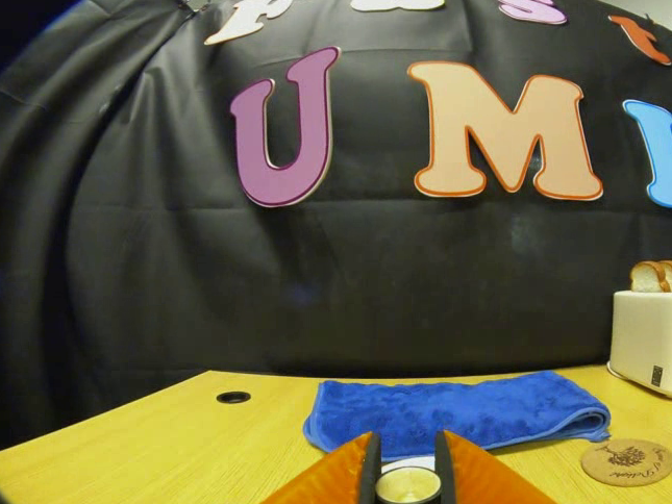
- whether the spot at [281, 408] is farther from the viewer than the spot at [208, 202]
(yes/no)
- No.
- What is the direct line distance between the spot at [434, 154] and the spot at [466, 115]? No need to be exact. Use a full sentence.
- The estimated distance from the spot at [466, 115] to the spot at [434, 154] is 4 inches.
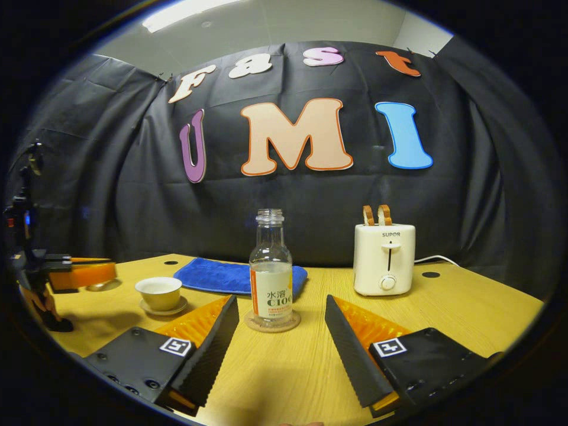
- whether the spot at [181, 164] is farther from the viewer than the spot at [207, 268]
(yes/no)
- Yes.
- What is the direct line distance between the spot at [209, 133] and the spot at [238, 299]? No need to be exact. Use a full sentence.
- The estimated distance from the spot at [238, 299] to the spot at [209, 133] is 27 inches.
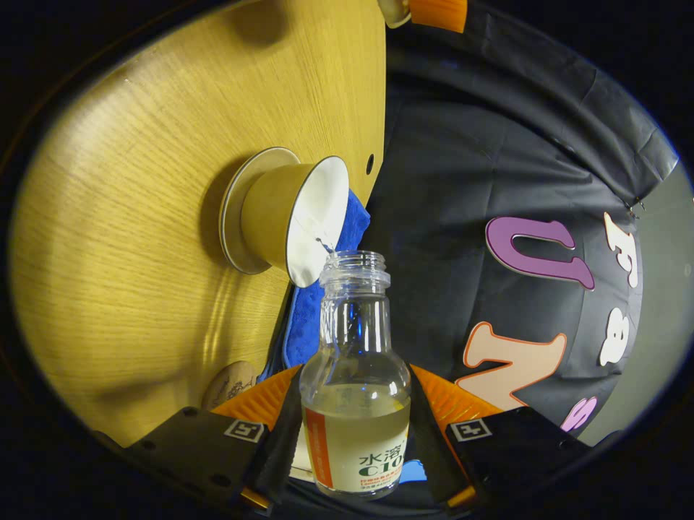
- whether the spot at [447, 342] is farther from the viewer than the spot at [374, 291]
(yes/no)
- Yes.
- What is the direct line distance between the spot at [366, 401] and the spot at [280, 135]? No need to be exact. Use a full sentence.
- The estimated distance from the spot at [280, 135] to the spot at [366, 401] is 9 inches.
